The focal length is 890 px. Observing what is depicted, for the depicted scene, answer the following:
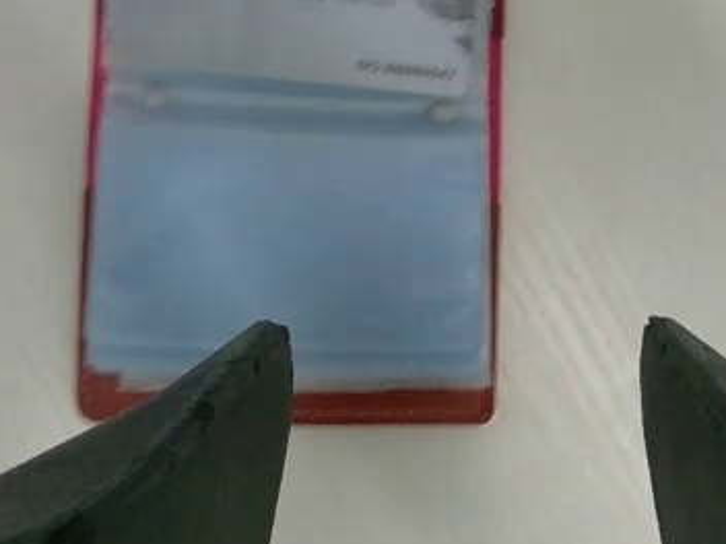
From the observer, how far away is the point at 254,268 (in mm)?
227

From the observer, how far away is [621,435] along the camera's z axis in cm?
23.3

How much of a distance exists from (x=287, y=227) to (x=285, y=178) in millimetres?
12

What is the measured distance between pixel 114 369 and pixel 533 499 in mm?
111

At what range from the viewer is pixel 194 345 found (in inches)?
8.92

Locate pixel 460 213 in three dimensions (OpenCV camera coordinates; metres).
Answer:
(0.026, -0.015, 0.227)

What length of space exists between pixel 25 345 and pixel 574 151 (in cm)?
14.7

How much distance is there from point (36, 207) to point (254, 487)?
5.25 inches

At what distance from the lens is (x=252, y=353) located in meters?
0.128

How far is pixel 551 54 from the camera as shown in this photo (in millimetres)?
234

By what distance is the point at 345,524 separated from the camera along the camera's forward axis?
233mm

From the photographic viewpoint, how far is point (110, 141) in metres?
0.228

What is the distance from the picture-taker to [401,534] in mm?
233

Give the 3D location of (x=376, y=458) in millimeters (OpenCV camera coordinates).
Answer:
(4, 48, 233)

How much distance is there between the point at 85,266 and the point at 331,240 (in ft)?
0.199

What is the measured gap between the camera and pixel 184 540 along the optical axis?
97 millimetres

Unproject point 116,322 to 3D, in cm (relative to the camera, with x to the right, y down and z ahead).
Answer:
(-5.9, 1.2, 22.7)

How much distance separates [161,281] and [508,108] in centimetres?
9.9
